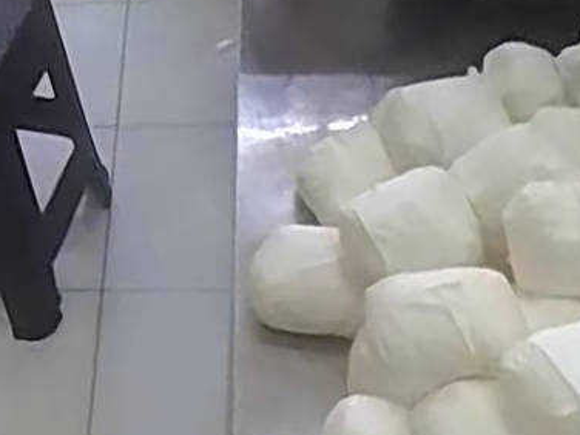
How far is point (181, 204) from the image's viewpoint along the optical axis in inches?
82.41

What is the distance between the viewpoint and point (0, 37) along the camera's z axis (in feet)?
4.591

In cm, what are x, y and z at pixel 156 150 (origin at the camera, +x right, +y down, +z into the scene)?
(-26.7, -13.4, 201.9)

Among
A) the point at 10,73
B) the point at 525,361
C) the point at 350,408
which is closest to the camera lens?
the point at 525,361

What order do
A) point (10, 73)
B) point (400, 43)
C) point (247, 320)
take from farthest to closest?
1. point (10, 73)
2. point (400, 43)
3. point (247, 320)

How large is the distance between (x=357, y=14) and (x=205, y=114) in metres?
1.074

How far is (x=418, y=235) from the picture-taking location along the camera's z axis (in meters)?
0.642

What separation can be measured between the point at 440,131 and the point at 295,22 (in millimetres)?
354

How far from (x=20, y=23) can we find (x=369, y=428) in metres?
1.008

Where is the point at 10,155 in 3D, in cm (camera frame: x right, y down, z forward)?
(-50.2, -11.1, 177.6)

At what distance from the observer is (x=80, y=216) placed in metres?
1.712

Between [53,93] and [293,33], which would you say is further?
[53,93]

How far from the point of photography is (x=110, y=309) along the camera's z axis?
1.713 metres

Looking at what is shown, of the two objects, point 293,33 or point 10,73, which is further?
point 10,73

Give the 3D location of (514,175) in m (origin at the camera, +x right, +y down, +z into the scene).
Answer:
(0.133, -0.026, 0.640)

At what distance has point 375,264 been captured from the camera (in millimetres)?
645

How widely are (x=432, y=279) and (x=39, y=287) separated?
3.962 feet

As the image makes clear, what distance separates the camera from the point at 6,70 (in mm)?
1520

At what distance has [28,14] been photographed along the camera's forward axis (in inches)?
55.59

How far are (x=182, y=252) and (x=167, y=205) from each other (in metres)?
0.112

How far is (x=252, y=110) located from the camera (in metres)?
0.850

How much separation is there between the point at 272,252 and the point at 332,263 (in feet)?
0.172
